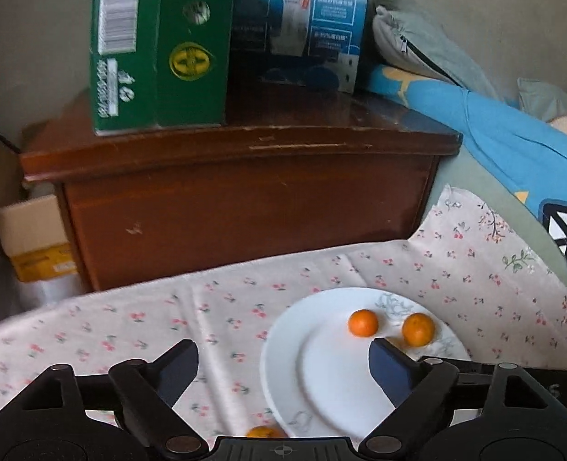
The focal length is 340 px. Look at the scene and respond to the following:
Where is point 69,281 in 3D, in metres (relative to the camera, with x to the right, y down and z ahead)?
(-0.328, 0.071, 0.445)

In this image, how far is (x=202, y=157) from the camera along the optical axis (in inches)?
11.36

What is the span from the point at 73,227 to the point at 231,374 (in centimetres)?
20.9

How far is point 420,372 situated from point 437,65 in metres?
0.474

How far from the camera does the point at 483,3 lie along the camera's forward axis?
0.701 metres

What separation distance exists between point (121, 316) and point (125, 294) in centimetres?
2.8

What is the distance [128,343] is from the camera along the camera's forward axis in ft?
0.932

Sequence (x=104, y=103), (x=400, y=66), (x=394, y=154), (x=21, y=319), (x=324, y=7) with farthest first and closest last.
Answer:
1. (x=400, y=66)
2. (x=324, y=7)
3. (x=394, y=154)
4. (x=21, y=319)
5. (x=104, y=103)

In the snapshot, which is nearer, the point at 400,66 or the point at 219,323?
the point at 219,323

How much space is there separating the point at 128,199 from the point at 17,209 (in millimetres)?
220

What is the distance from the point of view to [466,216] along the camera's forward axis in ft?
1.306

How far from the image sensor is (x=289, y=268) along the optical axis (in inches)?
15.50

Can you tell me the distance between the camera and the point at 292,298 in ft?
1.174

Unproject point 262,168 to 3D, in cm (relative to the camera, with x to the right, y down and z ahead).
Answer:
(-2.1, -6.1, 33.3)

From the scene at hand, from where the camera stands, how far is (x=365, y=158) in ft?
1.228

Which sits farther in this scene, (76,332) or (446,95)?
(446,95)

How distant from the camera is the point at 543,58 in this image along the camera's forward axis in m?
0.847
